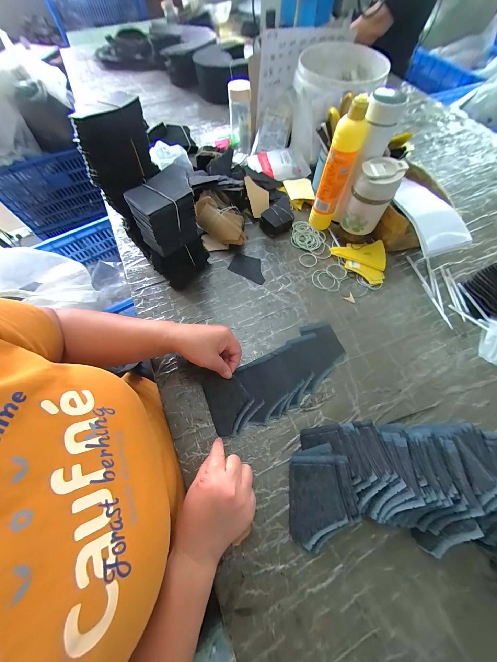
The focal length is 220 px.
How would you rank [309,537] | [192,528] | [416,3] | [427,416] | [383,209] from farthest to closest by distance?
[416,3], [383,209], [427,416], [309,537], [192,528]

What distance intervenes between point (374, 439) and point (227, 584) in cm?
27.1

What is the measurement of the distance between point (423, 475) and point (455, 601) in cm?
14.7

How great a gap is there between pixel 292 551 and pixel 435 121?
1227mm

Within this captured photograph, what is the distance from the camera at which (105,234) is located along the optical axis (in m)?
0.826

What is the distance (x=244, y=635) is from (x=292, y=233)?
67.8 centimetres

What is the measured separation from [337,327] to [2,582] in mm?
477

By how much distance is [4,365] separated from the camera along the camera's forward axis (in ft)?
0.617

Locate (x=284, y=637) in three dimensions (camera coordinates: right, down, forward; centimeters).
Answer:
(4.2, 36.4, 25.7)

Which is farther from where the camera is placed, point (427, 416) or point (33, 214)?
point (33, 214)

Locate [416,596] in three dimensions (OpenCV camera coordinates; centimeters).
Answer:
(20.9, 33.1, 27.0)

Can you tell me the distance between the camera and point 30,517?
15.0 centimetres

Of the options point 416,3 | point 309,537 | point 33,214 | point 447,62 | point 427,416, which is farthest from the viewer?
point 447,62

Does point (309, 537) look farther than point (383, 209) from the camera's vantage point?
No

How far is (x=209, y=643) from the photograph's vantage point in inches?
12.37

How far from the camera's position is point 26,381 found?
183 mm

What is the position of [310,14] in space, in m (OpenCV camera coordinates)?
(0.152, -0.778, 0.533)

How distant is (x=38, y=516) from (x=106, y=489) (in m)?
0.043

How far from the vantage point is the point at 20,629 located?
125 mm

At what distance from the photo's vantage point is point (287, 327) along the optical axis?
0.437 metres

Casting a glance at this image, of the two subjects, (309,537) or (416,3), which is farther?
(416,3)

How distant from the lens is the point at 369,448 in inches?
12.54

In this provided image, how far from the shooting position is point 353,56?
526 millimetres
